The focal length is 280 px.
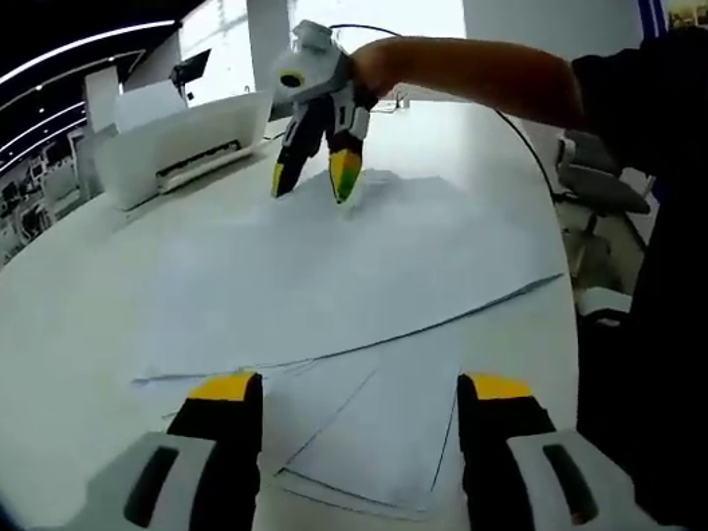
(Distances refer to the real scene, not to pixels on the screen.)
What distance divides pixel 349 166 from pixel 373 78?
0.410 feet

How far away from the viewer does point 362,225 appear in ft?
0.853

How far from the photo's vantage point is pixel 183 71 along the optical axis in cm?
189.8

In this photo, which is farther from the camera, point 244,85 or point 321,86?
point 244,85

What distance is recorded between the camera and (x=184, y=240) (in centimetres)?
27.5

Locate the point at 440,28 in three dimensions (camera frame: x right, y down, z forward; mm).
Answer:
(707, -1897, 1603)

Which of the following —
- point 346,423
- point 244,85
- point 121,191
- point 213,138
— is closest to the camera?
point 346,423

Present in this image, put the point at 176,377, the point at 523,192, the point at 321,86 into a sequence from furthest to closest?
the point at 523,192
the point at 321,86
the point at 176,377

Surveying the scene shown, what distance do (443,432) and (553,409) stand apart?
58mm

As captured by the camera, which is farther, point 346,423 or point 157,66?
point 157,66

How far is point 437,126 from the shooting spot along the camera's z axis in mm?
699

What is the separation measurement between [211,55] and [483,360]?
440.1 centimetres

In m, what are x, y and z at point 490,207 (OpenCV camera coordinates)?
(0.144, -0.060, 0.270)

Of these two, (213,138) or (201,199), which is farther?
(213,138)

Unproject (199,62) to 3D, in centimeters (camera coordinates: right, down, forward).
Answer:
(-150.5, -191.5, 187.4)

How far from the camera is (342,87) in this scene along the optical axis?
0.870ft

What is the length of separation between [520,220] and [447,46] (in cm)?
22.2

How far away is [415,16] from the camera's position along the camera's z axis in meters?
1.623

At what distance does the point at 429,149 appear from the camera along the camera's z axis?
0.483m

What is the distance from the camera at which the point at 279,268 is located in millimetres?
217

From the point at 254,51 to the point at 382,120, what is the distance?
283.6cm

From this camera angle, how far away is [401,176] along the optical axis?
366 mm

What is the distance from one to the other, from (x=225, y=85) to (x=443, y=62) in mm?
3851
